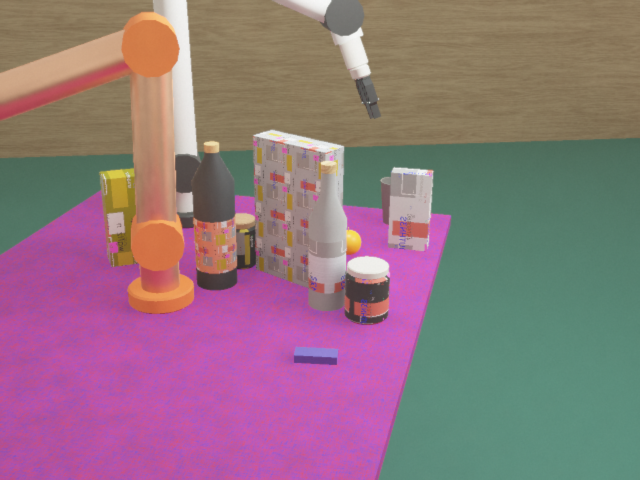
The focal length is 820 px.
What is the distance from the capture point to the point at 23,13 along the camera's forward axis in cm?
482.7

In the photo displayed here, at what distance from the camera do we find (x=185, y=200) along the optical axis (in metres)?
2.074

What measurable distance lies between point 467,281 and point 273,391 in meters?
2.235

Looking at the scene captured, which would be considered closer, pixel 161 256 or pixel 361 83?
pixel 161 256

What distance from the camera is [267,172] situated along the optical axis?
1.735 meters

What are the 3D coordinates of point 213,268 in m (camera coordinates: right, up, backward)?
(-0.225, -0.060, -1.726)

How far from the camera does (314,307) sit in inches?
65.74

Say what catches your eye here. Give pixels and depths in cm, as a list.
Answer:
- bottle (214,222): 168.7 cm
- box (288,199): 171.9 cm

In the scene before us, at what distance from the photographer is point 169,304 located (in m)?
1.637

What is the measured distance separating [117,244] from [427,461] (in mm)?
1125

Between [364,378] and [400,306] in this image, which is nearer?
[364,378]

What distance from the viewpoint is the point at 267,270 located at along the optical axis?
1825mm

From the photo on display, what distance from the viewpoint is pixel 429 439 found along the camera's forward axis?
97.08 inches

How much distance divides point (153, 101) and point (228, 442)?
2.104 ft

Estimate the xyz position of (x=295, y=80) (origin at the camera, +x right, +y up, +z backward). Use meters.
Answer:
(-0.156, 1.016, -5.211)

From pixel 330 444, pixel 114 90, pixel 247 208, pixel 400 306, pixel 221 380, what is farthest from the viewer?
pixel 114 90

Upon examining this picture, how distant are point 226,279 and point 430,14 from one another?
3.857 metres

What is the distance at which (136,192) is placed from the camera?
5.224 feet
